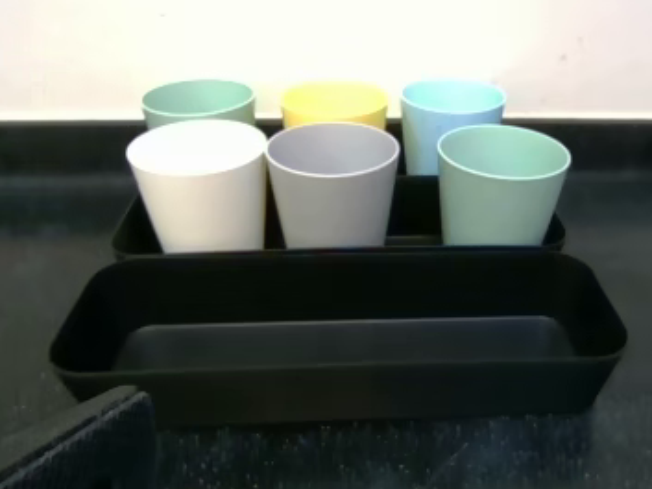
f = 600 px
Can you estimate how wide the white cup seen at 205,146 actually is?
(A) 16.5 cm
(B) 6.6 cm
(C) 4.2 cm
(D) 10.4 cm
(B)

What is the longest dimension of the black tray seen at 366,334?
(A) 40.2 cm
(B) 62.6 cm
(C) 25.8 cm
(C)

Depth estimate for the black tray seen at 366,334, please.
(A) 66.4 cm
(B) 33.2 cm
(B)

